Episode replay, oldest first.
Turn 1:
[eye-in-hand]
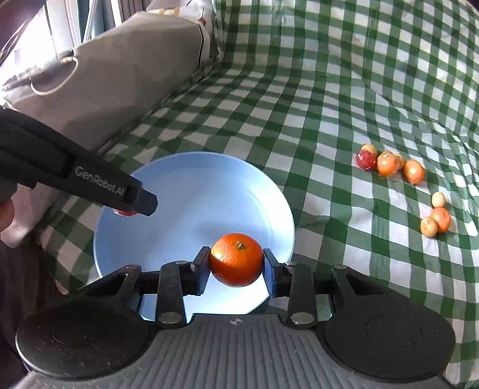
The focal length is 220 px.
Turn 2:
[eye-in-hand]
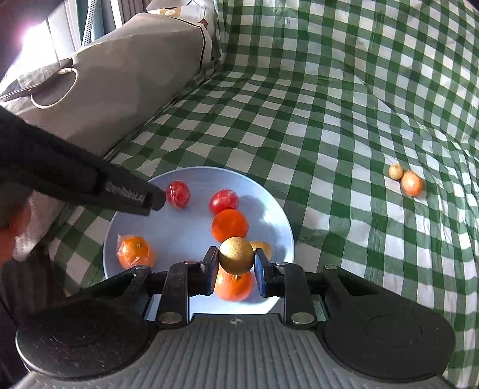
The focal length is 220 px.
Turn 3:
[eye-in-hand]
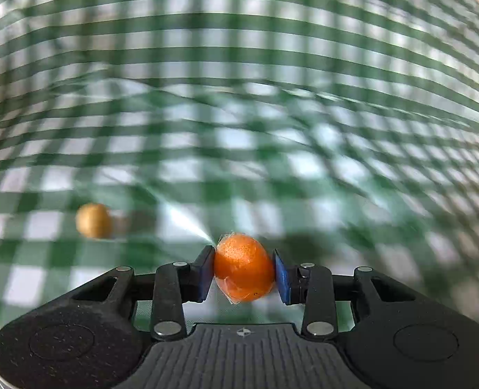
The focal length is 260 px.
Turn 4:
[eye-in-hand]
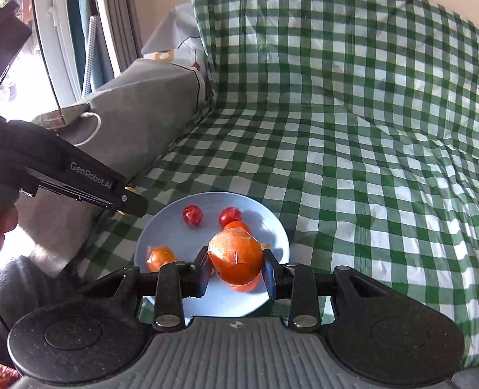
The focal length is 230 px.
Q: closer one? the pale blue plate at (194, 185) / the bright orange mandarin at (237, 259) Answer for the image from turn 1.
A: the bright orange mandarin
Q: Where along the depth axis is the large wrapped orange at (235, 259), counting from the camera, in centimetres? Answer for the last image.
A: 11.6 cm
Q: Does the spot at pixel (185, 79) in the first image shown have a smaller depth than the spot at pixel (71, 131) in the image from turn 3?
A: no
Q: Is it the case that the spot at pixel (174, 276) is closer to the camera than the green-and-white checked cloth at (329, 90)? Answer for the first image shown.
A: yes
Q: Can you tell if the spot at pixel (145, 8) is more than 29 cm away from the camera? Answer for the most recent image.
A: yes
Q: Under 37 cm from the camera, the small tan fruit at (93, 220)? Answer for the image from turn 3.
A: yes
